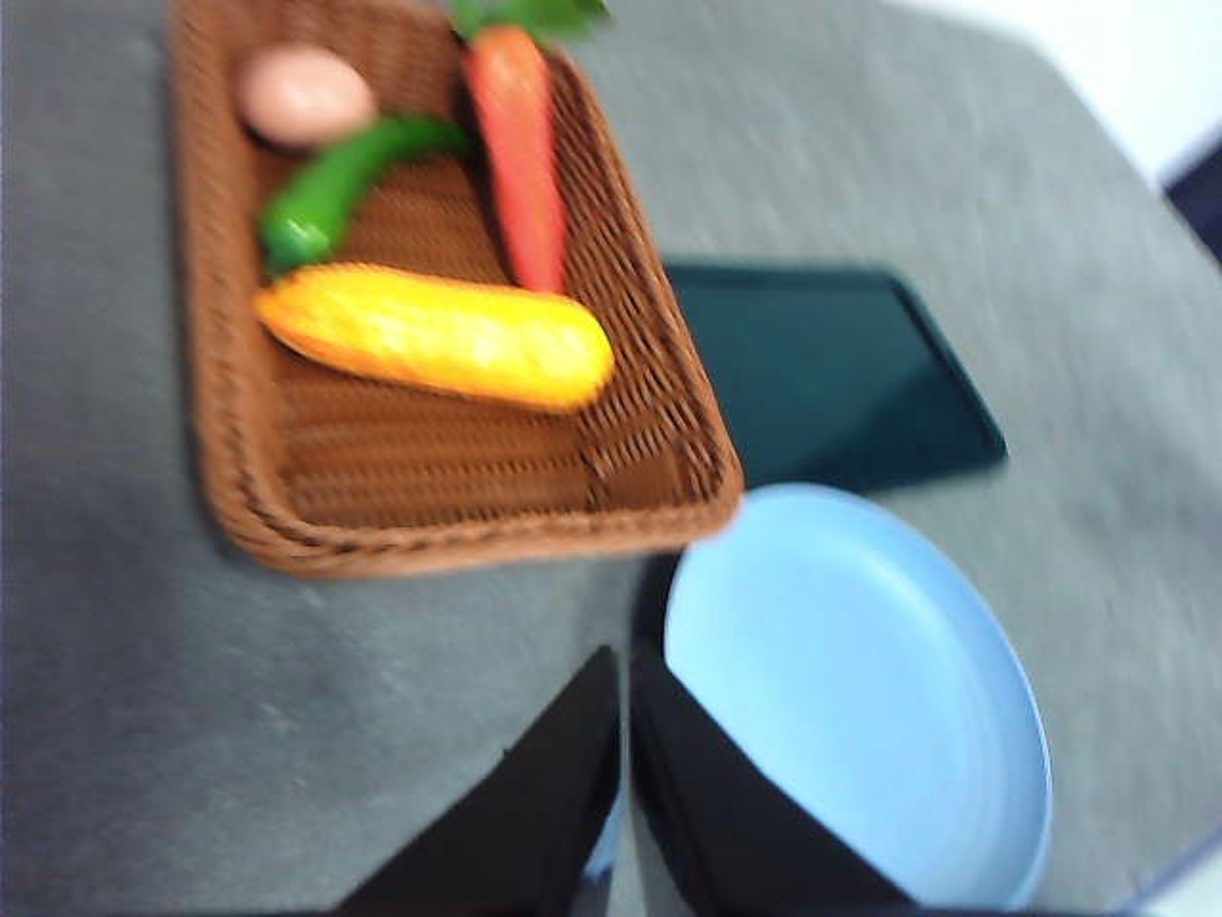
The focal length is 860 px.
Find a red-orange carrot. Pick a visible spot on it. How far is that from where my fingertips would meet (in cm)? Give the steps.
Where the fingertips would meet: at (632, 668), depth ≈ 12.3 cm
Red-orange carrot: at (516, 144), depth ≈ 41.3 cm
Forward = object depth - fingertip depth = 41.3 - 12.3 = 29.0 cm
Right of the fingertips ≈ -5.3 cm
Down from the fingertips ≈ -17.9 cm
Straight-line distance = sqrt(forward^2 + right^2 + down^2) = sqrt(29.0^2 + (-5.3)^2 + (-17.9)^2) = 34.5 cm
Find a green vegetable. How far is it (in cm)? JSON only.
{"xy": [335, 182], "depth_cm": 36.9}
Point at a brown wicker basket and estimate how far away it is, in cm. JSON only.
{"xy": [459, 543], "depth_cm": 27.9}
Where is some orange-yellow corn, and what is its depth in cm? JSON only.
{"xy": [440, 333], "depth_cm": 33.4}
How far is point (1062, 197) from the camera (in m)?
0.830
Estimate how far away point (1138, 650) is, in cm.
51.9
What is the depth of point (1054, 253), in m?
0.756
